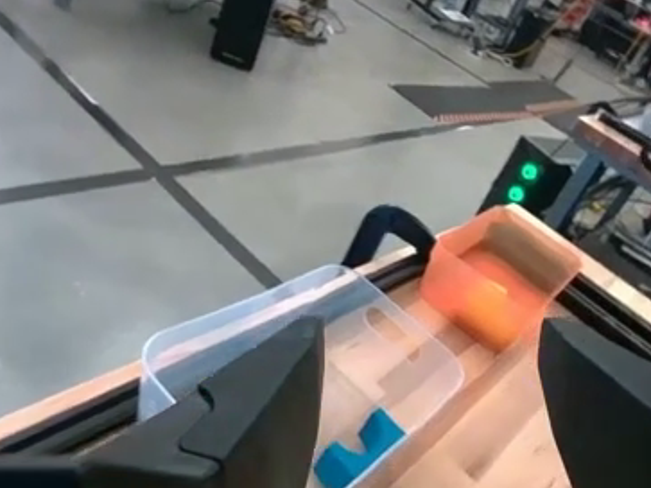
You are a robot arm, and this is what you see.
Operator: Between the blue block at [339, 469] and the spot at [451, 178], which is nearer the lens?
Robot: The blue block at [339, 469].
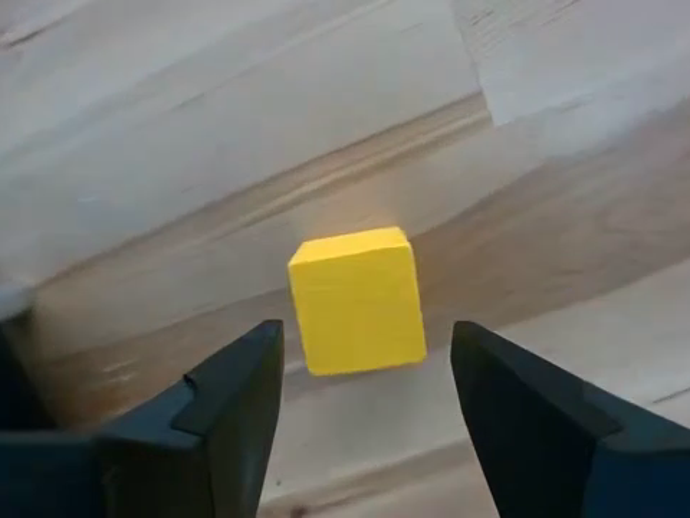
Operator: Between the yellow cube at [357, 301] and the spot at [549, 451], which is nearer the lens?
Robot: The spot at [549, 451].
